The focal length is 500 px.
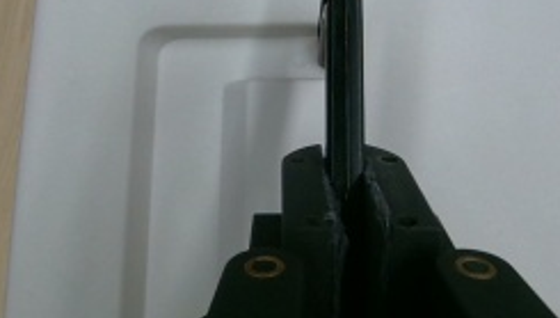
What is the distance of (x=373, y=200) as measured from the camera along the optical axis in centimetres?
8.8

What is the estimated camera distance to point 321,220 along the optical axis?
81mm

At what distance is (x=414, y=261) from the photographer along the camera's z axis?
0.259ft

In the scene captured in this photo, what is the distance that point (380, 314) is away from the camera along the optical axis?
0.266ft

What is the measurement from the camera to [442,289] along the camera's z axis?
7.1 centimetres

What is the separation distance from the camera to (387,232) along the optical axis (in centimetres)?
7.9

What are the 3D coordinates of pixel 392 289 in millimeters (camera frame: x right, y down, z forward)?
(18, 21, 80)

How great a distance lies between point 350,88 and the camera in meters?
0.105

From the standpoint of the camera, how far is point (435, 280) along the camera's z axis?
7.4 centimetres

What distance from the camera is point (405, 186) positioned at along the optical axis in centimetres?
9.1

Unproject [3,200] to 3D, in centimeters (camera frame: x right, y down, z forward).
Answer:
(-17.9, 2.7, 32.6)

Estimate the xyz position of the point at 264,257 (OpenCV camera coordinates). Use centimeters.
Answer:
(-0.2, 1.5, 7.6)
